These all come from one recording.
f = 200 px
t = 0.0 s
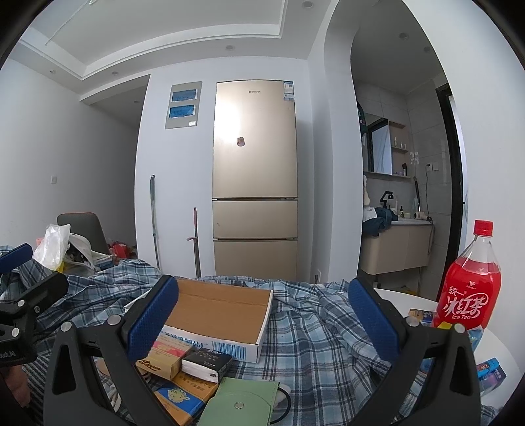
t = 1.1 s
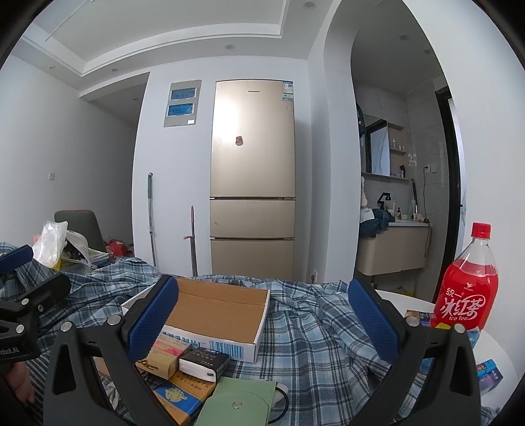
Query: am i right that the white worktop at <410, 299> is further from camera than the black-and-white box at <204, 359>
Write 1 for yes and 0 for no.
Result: 1
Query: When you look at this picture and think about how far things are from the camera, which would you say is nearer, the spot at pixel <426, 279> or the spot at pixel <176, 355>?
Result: The spot at pixel <176, 355>.
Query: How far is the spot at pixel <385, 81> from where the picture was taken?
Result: 4.9 ft.
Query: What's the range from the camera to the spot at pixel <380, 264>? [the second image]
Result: 4.5 ft.
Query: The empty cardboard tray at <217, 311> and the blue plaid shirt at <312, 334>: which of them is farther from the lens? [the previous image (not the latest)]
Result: The empty cardboard tray.
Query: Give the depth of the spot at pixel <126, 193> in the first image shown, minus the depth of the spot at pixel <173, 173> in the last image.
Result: 4.4 ft.
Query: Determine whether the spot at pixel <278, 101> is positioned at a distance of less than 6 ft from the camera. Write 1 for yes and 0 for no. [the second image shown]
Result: 1
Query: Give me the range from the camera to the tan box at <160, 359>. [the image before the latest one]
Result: 0.5 ft.
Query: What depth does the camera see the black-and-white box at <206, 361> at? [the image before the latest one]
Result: 0.6 ft.
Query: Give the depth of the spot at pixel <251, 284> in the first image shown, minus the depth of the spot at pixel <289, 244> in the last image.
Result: -2.5 ft.
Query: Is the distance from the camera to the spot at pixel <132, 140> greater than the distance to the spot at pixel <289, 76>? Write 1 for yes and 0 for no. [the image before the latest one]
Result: 1
